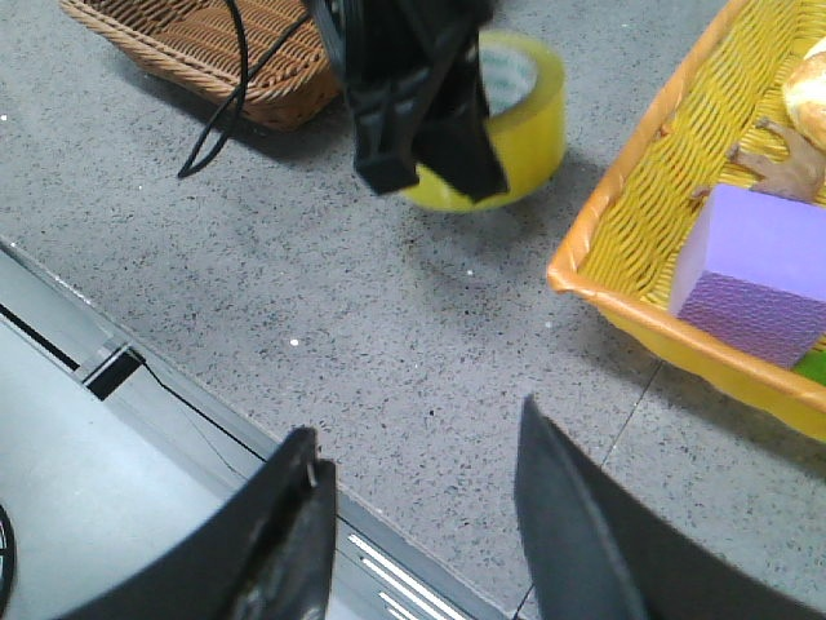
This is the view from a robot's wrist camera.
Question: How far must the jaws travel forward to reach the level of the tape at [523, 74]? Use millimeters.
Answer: Approximately 288 millimeters.

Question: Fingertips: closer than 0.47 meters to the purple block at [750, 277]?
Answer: yes

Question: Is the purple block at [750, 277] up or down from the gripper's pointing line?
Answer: You'd move down.

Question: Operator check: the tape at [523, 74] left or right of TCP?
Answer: Right, that's it.

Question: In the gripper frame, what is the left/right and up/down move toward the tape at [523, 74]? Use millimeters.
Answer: Shift 60 millimeters to the right and 61 millimeters up.

